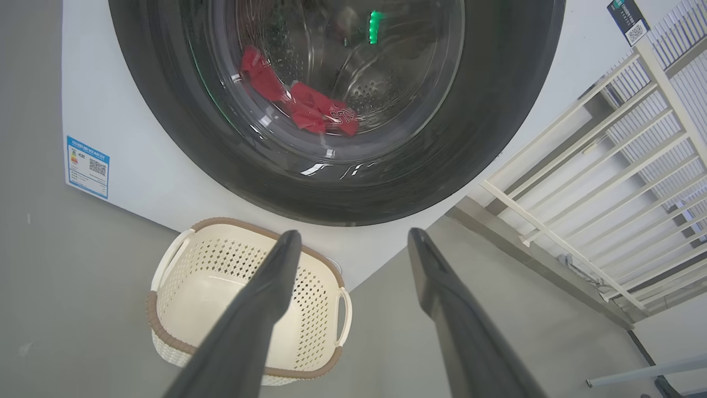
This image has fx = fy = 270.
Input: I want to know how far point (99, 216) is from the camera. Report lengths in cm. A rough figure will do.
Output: 48 centimeters.
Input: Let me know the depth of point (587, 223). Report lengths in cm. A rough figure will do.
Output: 157 centimeters.
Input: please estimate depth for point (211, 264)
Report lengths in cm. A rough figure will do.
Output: 51 centimeters.
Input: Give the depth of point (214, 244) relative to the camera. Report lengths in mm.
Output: 486 millimeters.
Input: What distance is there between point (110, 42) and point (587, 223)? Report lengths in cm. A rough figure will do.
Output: 215 centimeters.
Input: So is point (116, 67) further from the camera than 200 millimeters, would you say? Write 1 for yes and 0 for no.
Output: 1
